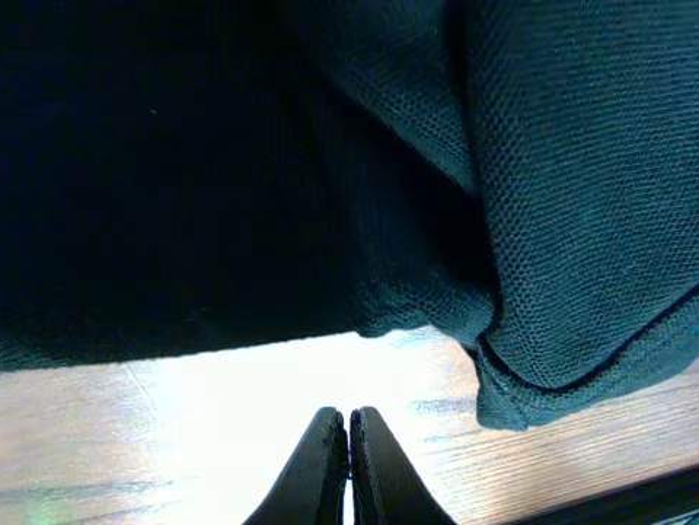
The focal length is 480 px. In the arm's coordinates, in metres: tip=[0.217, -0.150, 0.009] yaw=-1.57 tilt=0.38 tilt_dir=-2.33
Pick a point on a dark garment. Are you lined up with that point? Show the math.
Dark garment: at (197, 175)
Going straight down, the gripper lands at: (319, 348)
Error right in the image ≈ -0.018 m
Error up in the image ≈ 0.052 m
Image right, in the arm's axes = (cos(yaw), sin(yaw)) = (cos(-1.57), sin(-1.57)) = (0.001, -1.000)
Image up, in the arm's axes = (-sin(yaw), cos(yaw)) = (1.000, 0.001)
Move = error right × image right + error up × image up = -0.018 × (0.001, -1.000) + 0.052 × (1.000, 0.001) = (0.052, 0.018) m
Target = tip + move = (0.217, -0.150) + (0.052, 0.018) = (0.269, -0.132) m
Distance to move = √(0.052² + 0.018²) = 0.055 m
Lined up (within 0.02 m)? 0.055 ≥ 0.02, so no
